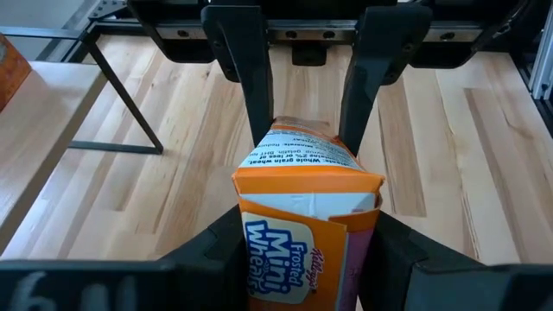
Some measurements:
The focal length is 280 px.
Need depth of point column 67, row 135 from the camera. In inches, please. Answer: ~8.7 inches
Need to know the nearer one: point column 258, row 26 or point column 332, row 276. Answer: Point column 332, row 276
how far away is point column 276, row 34 from the camera in this shot
In inches, please. Answer: ~5.9 inches
Now find how far point column 332, row 276 is from point column 258, row 26. In inches, please. Answer: ~4.2 inches
